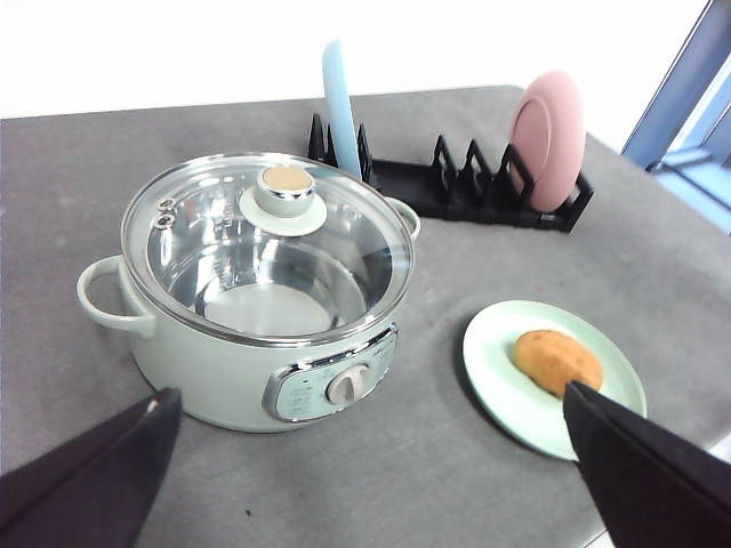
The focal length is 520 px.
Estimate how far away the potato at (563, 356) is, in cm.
54.7
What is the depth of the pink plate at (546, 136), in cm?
72.2
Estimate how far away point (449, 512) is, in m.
0.446
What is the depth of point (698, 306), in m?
0.748
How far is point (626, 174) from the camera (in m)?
1.010
